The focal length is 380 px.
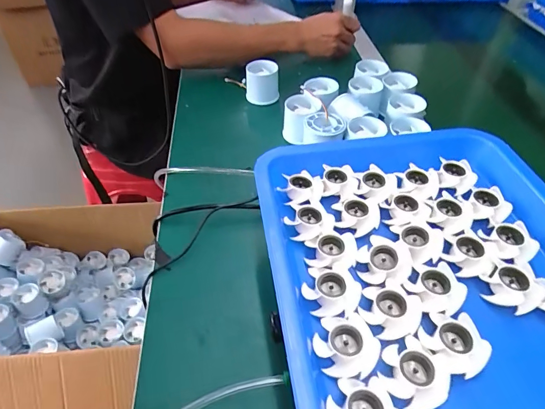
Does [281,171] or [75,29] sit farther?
[75,29]

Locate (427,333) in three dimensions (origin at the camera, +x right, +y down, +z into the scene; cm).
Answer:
(11.3, 9.4, 27.4)

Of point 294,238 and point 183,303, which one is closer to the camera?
point 294,238

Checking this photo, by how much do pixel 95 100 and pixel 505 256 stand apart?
808 millimetres

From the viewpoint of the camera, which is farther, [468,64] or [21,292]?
[468,64]

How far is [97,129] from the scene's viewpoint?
845 mm

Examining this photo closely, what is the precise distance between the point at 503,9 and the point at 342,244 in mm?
997

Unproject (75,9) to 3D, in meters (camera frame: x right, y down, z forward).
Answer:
(-0.331, -0.327, 0.632)

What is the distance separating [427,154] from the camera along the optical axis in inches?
15.82

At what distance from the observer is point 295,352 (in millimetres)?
250

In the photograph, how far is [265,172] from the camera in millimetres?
373

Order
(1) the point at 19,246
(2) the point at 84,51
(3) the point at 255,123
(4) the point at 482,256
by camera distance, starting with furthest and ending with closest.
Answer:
(1) the point at 19,246 → (2) the point at 84,51 → (3) the point at 255,123 → (4) the point at 482,256

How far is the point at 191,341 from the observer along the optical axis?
0.343 metres

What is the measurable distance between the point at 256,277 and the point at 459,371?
0.200 metres

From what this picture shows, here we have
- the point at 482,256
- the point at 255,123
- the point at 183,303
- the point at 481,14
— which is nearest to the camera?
the point at 482,256

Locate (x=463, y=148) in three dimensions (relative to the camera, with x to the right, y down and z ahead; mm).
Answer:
(200, -59, 394)

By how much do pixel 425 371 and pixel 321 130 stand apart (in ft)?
1.032

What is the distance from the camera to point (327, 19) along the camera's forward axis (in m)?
0.676

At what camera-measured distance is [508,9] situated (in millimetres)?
952

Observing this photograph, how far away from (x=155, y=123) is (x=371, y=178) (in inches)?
21.91

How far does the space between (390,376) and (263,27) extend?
0.603 metres

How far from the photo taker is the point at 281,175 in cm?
37.7

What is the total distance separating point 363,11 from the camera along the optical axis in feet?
2.963
